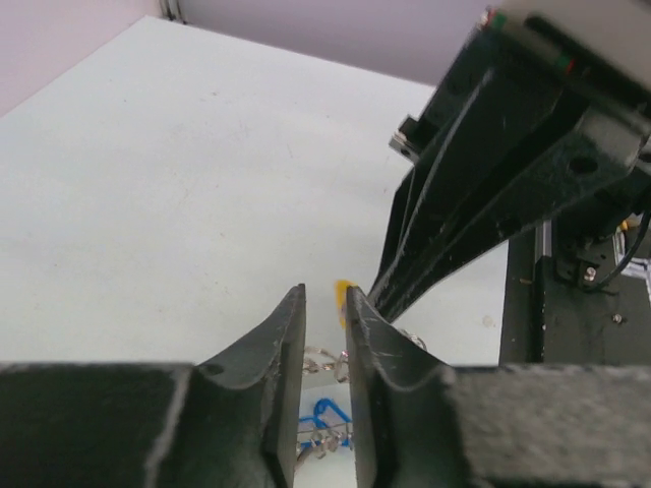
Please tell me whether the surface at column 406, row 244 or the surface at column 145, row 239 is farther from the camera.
the surface at column 145, row 239

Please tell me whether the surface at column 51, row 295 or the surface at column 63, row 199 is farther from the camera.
the surface at column 63, row 199

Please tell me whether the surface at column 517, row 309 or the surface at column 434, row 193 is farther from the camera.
the surface at column 517, row 309

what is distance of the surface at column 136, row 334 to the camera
approx. 382 mm

